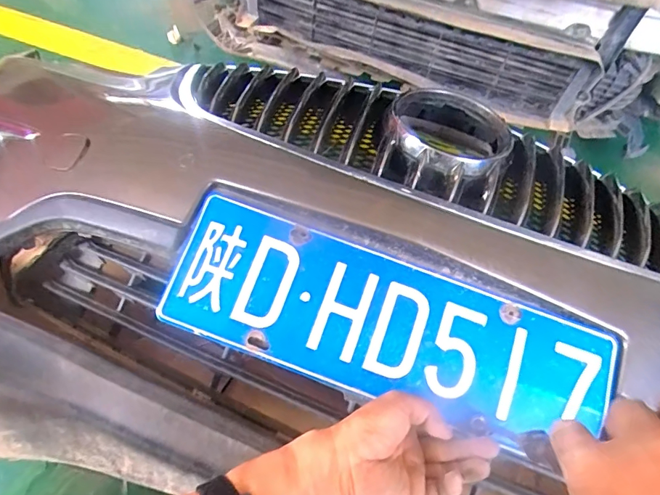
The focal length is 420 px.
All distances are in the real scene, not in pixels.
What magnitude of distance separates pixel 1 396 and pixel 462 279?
1.423ft

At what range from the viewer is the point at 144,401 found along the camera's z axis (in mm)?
369

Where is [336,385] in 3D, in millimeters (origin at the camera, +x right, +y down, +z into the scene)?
(6, 131, 398)

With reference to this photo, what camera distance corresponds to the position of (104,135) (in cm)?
62.5

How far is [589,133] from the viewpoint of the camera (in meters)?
1.046

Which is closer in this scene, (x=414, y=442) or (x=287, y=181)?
(x=414, y=442)

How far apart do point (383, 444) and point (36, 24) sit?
169.6cm

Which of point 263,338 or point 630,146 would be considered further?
point 630,146

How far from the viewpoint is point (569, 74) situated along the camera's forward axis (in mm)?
832

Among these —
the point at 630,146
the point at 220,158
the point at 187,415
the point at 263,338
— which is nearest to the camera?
the point at 187,415

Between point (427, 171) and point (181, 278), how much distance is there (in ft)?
0.976

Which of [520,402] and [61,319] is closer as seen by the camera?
[520,402]

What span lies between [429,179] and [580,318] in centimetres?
21.4

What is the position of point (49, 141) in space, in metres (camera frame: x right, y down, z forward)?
(-0.353, -0.134, 0.529)

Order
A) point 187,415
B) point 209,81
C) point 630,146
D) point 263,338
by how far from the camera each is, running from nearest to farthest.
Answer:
point 187,415 → point 263,338 → point 209,81 → point 630,146

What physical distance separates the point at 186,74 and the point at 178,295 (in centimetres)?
38.0

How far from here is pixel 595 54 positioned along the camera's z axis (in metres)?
0.767

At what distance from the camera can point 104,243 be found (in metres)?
0.512

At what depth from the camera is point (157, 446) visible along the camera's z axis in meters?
0.362

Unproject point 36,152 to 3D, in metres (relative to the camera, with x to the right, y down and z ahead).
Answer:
(-0.371, -0.121, 0.532)

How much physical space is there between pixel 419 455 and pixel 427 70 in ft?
2.645

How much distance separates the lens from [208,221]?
17.11 inches

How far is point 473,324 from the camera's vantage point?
1.352 ft
